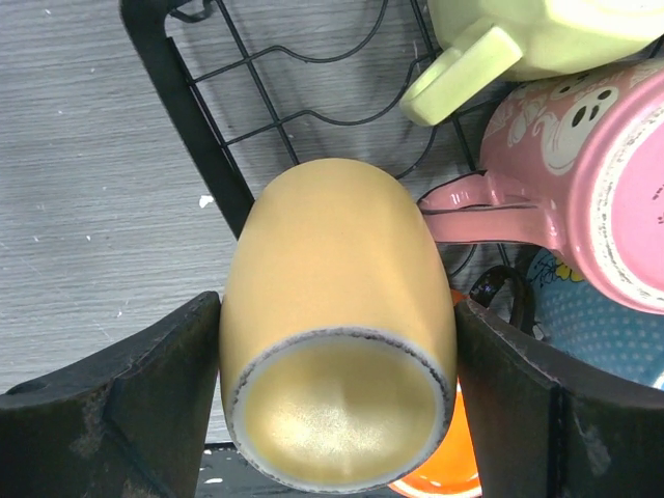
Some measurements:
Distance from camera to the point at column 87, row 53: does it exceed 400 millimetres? Nope
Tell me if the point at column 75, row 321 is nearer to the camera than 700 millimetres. Yep
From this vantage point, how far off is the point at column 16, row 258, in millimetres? That's 302 millimetres.
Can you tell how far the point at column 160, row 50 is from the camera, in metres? Around 0.203 metres.
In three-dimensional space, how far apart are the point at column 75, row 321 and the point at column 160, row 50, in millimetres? I'd say 207 millimetres.
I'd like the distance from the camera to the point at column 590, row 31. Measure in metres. 0.129 metres.
